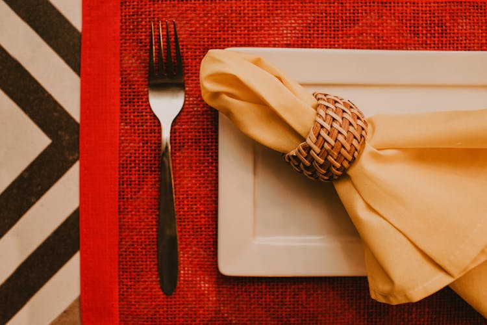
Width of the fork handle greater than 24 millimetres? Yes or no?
no

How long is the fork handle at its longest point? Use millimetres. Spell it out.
one hundred seventeen millimetres

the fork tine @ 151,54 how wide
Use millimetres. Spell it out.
three millimetres

